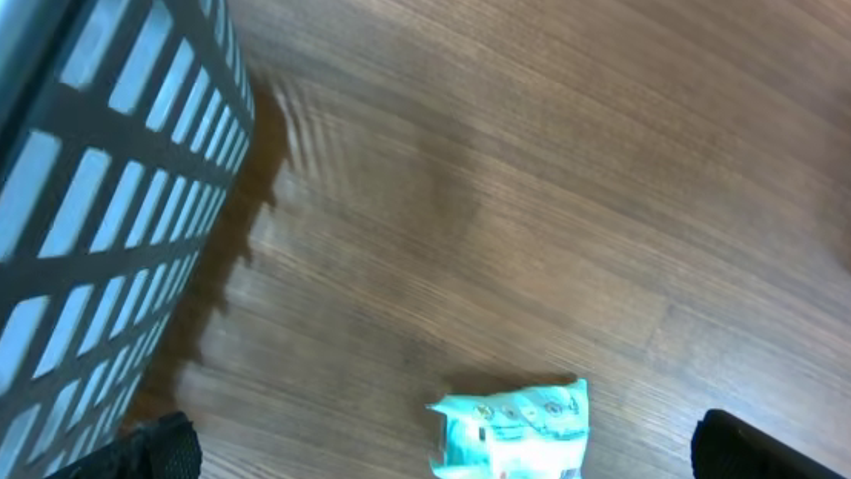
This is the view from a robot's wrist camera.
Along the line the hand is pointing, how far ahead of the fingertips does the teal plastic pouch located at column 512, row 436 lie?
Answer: 16.1cm
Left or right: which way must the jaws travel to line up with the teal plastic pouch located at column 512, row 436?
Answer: right
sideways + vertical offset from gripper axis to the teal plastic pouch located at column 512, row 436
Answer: right by 4.0cm and down by 16.3cm
